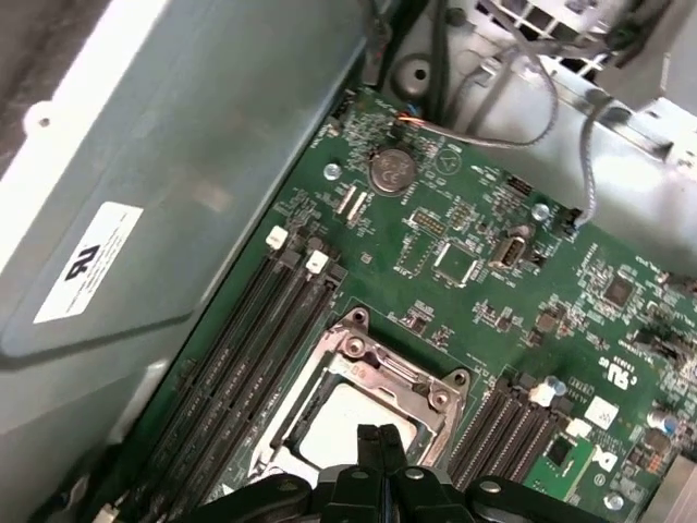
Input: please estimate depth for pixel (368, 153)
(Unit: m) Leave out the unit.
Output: 0.201
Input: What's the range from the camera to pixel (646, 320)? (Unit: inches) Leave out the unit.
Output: 8.1
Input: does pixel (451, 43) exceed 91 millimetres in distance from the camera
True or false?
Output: true
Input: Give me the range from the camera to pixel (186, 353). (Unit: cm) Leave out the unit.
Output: 20.3
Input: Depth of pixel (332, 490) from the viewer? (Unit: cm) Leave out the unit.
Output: 10.7
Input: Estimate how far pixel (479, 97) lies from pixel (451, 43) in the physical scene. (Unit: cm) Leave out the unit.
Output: 3.3
